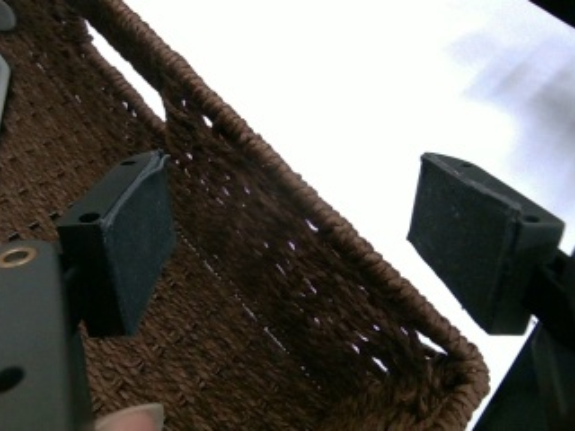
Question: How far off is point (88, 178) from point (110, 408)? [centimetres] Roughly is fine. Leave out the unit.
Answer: 14

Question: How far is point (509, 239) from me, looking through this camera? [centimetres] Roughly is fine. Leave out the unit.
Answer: 8

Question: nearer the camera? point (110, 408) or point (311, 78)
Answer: point (110, 408)

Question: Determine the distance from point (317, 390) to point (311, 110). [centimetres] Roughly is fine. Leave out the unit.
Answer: 22

